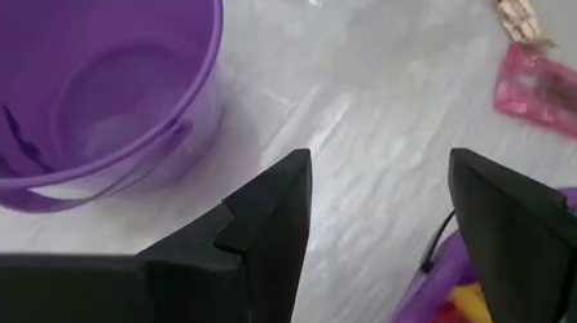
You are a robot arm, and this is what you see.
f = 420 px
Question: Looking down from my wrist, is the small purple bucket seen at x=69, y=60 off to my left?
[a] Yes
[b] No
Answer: [a]

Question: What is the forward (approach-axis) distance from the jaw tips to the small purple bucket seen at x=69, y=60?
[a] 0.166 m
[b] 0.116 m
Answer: [a]

